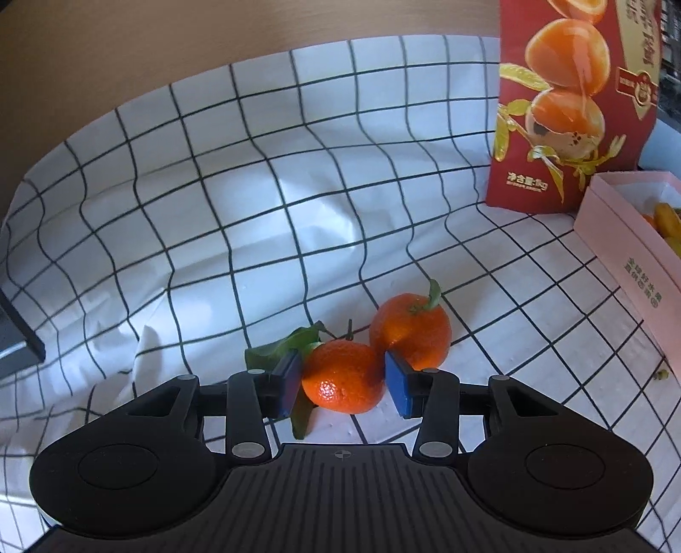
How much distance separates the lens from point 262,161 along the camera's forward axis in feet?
0.672

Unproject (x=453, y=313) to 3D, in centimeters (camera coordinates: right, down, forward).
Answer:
(7.9, 2.3, 21.5)

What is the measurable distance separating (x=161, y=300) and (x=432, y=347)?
0.178 metres

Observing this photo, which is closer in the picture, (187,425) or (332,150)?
(187,425)

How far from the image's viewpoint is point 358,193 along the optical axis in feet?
0.740

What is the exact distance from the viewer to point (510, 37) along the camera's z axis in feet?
0.545

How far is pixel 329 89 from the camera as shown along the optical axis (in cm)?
22.2

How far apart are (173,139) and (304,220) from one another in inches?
4.92

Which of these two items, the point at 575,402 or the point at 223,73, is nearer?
the point at 575,402

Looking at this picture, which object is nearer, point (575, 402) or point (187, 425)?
point (187, 425)

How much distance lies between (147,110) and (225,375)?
204mm

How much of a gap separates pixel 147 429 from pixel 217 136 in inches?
8.70

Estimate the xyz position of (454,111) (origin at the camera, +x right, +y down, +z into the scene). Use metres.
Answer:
(0.111, -0.167, 0.268)

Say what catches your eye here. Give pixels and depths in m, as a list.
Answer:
- checked cloth (264, 204): 0.207 m

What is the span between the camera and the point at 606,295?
0.201m

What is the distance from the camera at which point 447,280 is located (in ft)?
0.771

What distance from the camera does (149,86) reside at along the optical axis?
0.170 m

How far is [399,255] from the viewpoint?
0.248 m
